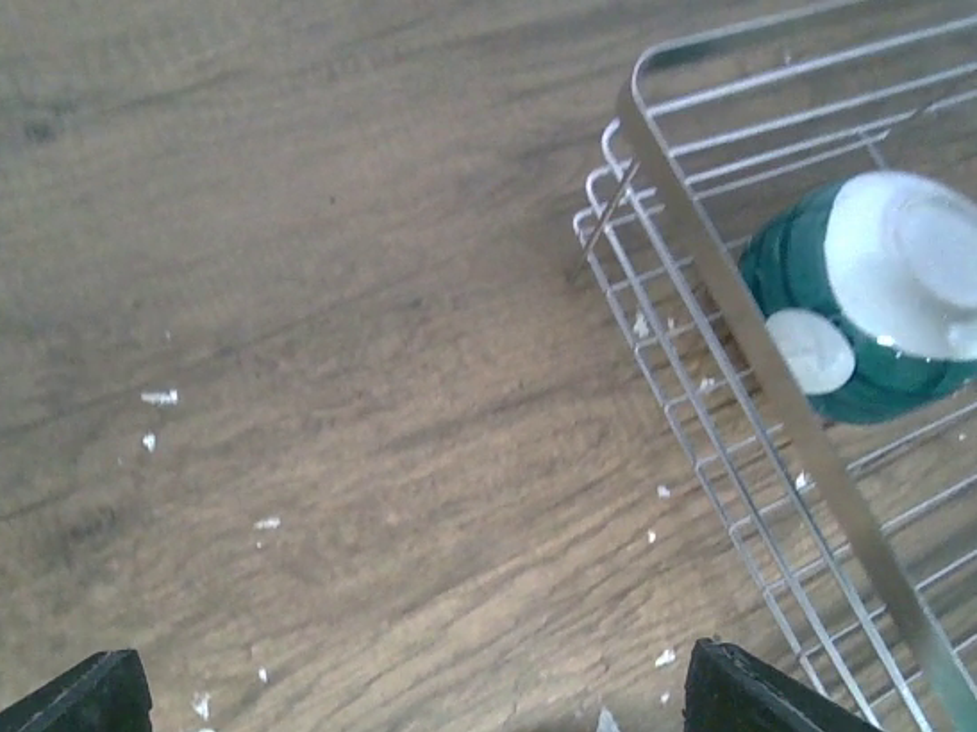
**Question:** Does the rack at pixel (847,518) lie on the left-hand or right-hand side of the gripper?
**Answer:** Right

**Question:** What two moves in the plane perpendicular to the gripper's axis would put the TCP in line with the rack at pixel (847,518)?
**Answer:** Right: 138 millimeters; down: 46 millimeters

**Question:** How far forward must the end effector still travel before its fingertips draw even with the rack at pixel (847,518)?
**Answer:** 118 millimeters

